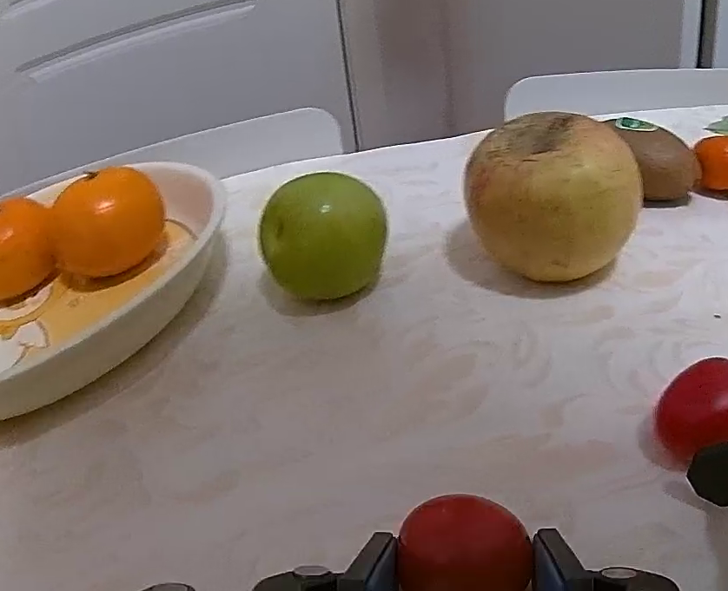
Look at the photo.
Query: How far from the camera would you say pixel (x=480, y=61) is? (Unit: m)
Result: 1.019 meters
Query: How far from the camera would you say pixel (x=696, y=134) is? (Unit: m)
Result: 0.389 meters
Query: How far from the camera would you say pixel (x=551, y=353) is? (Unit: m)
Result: 0.227 meters
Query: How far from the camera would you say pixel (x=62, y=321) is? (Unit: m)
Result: 0.289 meters
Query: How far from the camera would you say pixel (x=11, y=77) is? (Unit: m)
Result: 1.095 meters
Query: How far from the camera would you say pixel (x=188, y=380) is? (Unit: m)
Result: 0.246 meters
